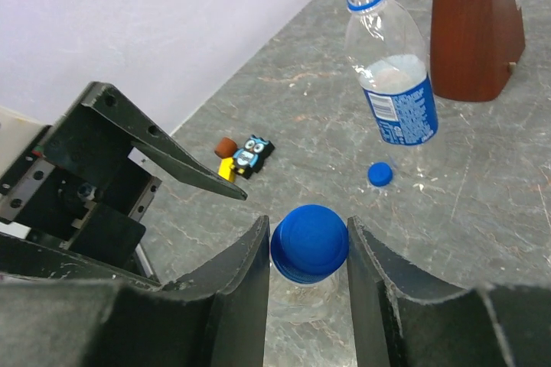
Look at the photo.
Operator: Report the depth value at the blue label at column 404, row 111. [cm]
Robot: I'd say 30.5 centimetres.
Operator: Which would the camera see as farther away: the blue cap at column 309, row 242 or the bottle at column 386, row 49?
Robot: The bottle sits farther back.
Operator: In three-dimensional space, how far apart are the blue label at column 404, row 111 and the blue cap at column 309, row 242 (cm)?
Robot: About 21.5 centimetres apart.
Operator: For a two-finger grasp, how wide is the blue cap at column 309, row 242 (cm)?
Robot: Probably around 3.2 centimetres.
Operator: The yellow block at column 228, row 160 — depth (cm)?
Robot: About 54.6 centimetres from the camera.
